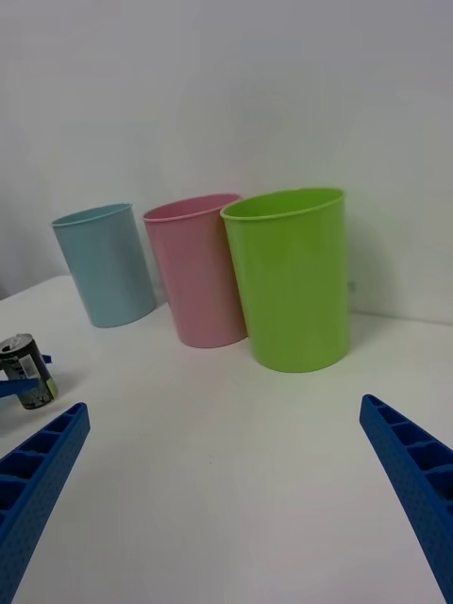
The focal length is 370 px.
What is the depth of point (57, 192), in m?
0.94
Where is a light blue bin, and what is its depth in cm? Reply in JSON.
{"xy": [106, 257], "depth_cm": 67.3}
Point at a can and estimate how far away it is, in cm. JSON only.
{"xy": [21, 355], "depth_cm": 51.0}
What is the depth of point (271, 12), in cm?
45.8
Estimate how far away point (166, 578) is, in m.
0.31
